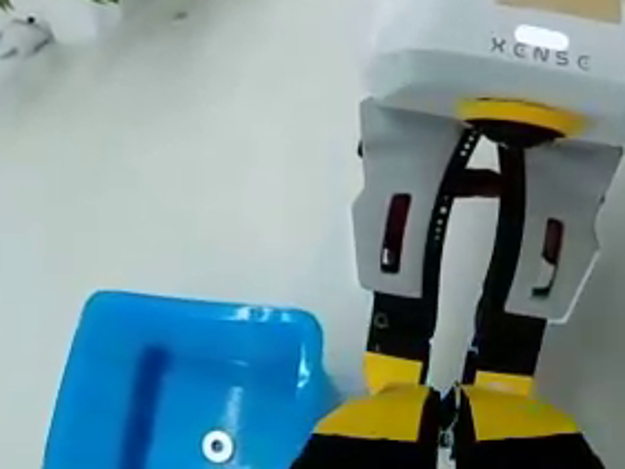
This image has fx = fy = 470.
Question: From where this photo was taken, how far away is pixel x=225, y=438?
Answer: That's 21.5cm.

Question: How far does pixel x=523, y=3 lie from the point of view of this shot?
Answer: Close to 7.1cm.

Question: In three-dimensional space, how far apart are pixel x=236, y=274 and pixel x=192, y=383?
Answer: 7.2cm or so.

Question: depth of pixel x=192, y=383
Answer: Maybe 23.7cm.

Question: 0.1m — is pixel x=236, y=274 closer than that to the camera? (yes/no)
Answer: No

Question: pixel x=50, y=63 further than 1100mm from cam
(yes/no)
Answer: No

